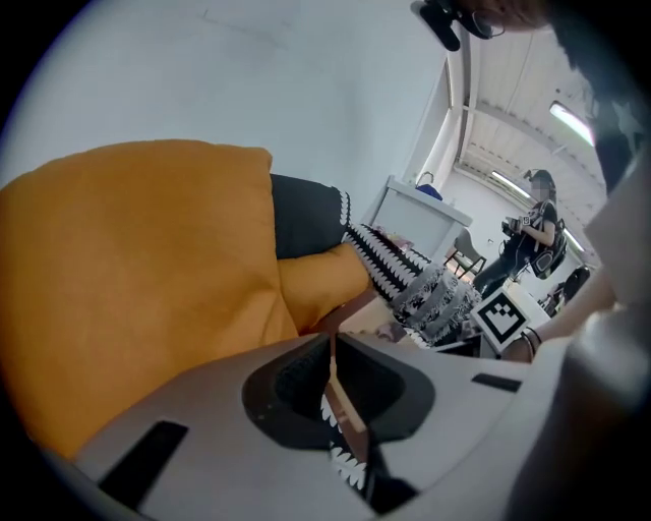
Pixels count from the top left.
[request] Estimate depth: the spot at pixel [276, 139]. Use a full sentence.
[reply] The depth of the spot at pixel [276, 139] is 28.2 centimetres.
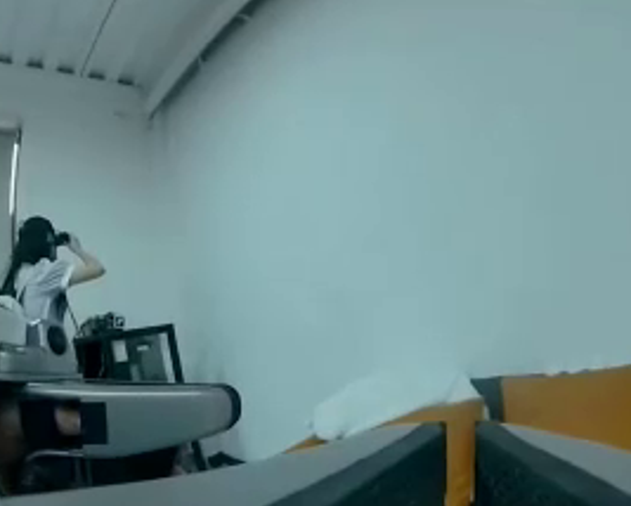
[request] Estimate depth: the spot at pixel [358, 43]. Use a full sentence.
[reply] The depth of the spot at pixel [358, 43] is 140.5 centimetres.
